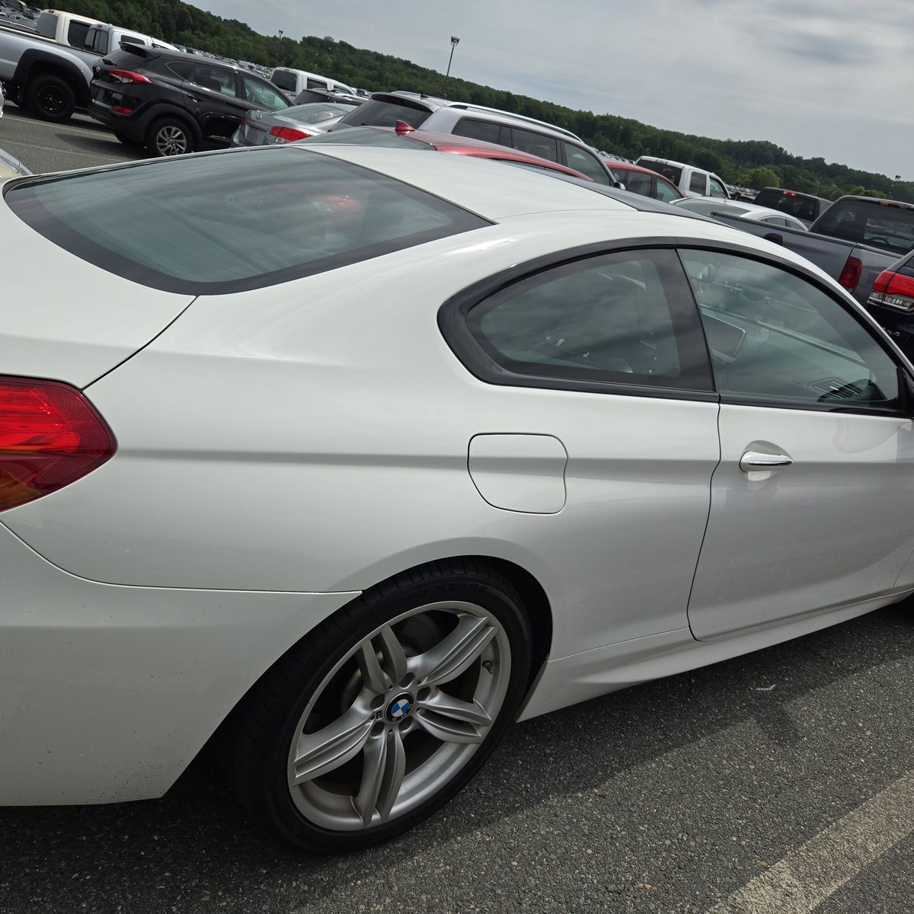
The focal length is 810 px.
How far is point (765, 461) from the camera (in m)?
2.002
